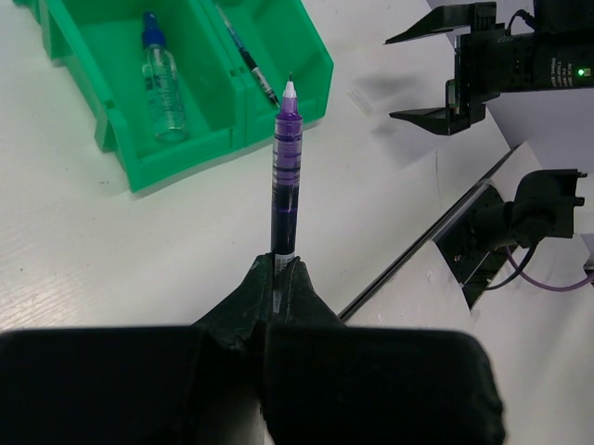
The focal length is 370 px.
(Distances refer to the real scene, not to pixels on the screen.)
Please give distance of the point at column 368, row 200 from the point at column 172, row 171.
Answer:
roughly 10.1 inches
Please give distance of the point at column 104, row 178 from the point at column 445, row 179.
Answer:
roughly 18.9 inches
Please give distance of the point at column 83, row 31 from the point at column 205, row 41.
Answer:
roughly 4.7 inches
